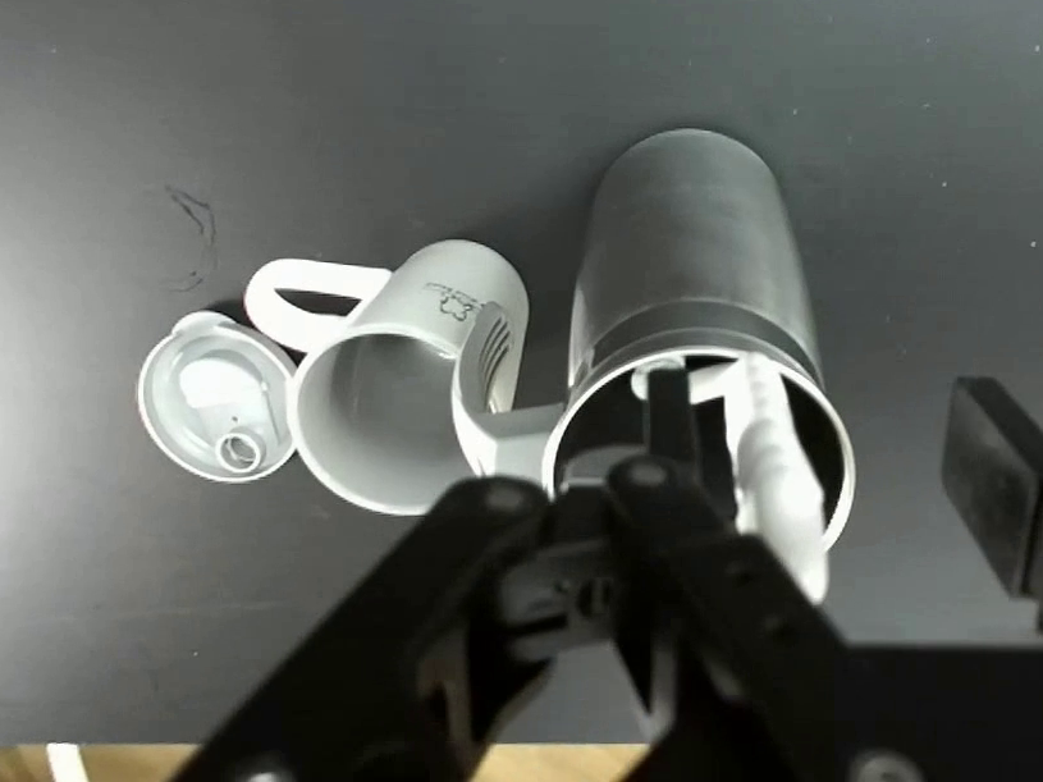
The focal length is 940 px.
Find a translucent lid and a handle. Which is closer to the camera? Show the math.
Translucent lid: pixel (215, 374), depth ≈ 48.9 cm
Handle: pixel (300, 329), depth ≈ 37.9 cm
Comparison: 37.9 < 48.9
Answer: handle
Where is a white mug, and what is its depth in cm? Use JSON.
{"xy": [369, 402], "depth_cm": 42.3}
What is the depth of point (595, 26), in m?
0.429
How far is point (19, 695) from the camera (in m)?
0.603
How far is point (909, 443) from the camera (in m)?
0.519
